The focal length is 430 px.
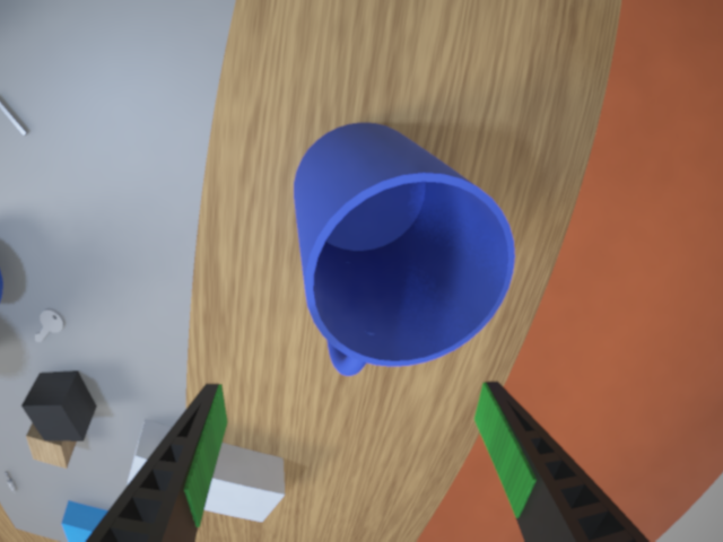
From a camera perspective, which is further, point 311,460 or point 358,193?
point 311,460

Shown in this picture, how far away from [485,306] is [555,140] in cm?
15.8

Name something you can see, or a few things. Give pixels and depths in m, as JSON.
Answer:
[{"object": "mug", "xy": [395, 248], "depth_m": 0.270}, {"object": "key", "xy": [50, 323], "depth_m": 0.260}, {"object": "block", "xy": [234, 479], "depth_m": 0.321}]

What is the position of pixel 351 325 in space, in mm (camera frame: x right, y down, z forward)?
(-4, 25, 194)

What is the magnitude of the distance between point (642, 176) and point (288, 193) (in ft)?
4.02

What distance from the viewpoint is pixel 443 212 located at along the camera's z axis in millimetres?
238

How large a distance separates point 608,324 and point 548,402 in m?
0.37

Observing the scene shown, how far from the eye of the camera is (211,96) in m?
0.22

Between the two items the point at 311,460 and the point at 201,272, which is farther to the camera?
the point at 311,460

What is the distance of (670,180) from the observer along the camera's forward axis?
1099 millimetres

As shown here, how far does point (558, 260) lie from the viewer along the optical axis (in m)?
1.15

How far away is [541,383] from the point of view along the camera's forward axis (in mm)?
1400

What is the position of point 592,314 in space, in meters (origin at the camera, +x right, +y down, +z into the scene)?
(0.772, 0.143, 1.289)

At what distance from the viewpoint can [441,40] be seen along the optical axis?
0.23 meters

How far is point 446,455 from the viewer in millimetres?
413

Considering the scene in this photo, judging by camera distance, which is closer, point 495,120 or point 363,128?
point 363,128

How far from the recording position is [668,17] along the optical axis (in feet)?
2.78

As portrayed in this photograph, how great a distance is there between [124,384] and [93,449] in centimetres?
11.1
